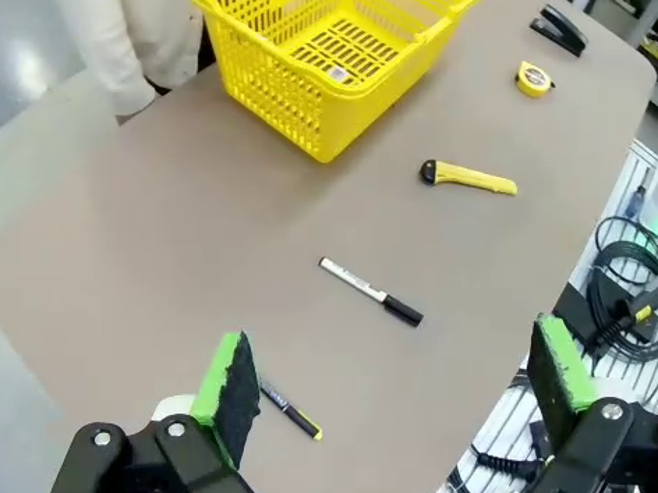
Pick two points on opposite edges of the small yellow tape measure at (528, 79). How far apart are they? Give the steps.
Physical span ≈ 6.4 cm
Edges: (517, 74), (550, 90)
Apparent span = √((550 − 517)² + (90 − 74)²) = 37 px
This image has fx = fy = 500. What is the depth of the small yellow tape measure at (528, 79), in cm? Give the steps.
Depth = focal length × physical span / apparent span = 500 × 6.4 / 37 = 86.5 cm
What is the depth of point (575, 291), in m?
0.81
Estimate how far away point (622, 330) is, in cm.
77.2
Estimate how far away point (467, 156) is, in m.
0.73
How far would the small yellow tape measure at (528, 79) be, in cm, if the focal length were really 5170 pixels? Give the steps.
Depth = focal length × physical span / apparent span = 5170 × 6.4 / 37 = 894.3 cm
